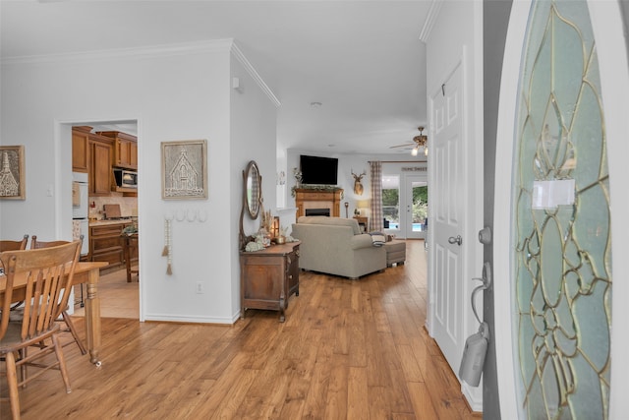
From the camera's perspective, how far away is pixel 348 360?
2.40 meters

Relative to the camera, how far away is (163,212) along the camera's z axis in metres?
3.22

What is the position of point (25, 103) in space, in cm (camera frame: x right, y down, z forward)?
(-295, -108, 340)

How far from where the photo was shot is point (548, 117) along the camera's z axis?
855 millimetres

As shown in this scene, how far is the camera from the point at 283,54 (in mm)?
3342

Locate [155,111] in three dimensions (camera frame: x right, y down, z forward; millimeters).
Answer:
(-1533, -949, 3221)

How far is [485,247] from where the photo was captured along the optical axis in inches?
54.7

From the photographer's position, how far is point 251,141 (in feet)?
12.5

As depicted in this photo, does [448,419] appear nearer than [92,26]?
Yes

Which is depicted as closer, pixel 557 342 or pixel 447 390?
pixel 557 342

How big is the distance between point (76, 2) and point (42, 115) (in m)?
1.47

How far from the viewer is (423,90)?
4480mm

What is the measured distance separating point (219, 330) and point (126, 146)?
4.69 metres

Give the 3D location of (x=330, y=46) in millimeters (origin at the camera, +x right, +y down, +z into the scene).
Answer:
(154, -1554, 3176)

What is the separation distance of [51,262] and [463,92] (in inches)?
98.8

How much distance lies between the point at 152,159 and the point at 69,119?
996 mm

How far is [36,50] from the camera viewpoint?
3203 millimetres

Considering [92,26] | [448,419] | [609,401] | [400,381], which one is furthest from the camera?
[92,26]

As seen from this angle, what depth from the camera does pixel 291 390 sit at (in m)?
2.04

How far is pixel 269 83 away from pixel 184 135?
4.76 feet

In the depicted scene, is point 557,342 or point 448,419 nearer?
point 557,342

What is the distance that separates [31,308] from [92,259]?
392 centimetres

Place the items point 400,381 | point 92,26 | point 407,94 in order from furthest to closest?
point 407,94 → point 92,26 → point 400,381
